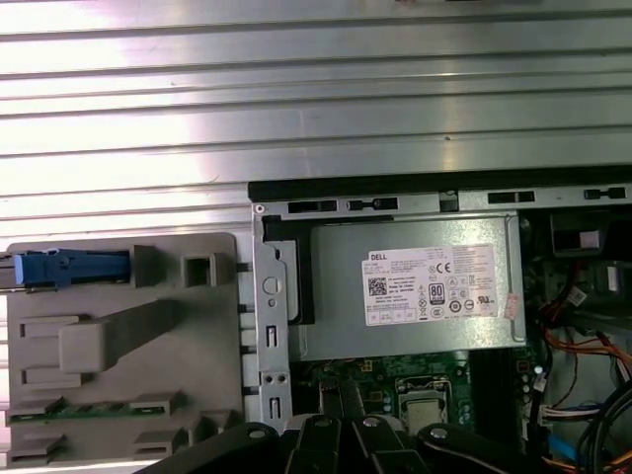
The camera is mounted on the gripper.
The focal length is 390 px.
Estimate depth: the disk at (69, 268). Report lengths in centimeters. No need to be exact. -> about 25 cm
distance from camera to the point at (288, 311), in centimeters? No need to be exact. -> about 21 cm
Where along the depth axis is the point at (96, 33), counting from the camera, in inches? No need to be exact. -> about 15 in
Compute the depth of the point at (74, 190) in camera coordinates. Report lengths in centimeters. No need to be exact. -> about 38 cm
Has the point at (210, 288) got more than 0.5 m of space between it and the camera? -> nope
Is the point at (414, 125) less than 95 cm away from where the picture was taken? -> yep
